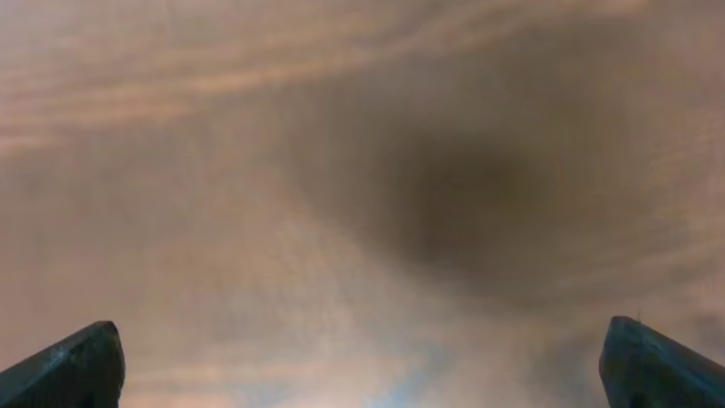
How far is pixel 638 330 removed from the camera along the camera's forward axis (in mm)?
88

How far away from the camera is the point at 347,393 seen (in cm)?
25.1

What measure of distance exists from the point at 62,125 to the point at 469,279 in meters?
0.285

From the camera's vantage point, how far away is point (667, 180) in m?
0.259

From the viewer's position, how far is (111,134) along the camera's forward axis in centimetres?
31.8

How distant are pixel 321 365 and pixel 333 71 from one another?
0.578 ft

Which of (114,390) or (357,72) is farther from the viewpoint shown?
(357,72)

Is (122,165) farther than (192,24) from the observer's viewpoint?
No

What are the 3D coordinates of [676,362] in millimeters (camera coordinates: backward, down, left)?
(-77, 24, -49)

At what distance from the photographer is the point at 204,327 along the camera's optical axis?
0.272m

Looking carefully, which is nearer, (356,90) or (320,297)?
(320,297)

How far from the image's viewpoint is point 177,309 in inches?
10.90

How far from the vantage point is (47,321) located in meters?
0.286

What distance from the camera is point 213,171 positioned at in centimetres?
29.9

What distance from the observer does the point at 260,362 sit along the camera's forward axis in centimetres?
26.2

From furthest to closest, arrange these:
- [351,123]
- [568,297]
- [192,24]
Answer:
[192,24]
[351,123]
[568,297]

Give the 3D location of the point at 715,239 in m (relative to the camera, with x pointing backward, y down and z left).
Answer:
(-0.247, 0.018, -0.178)

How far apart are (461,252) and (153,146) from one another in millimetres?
204

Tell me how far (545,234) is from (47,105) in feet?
1.104

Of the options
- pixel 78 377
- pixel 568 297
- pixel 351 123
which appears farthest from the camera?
pixel 351 123

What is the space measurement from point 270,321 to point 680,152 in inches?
9.46

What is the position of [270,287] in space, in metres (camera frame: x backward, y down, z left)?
(-0.273, 0.046, 0.051)

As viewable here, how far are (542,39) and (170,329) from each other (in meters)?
0.277
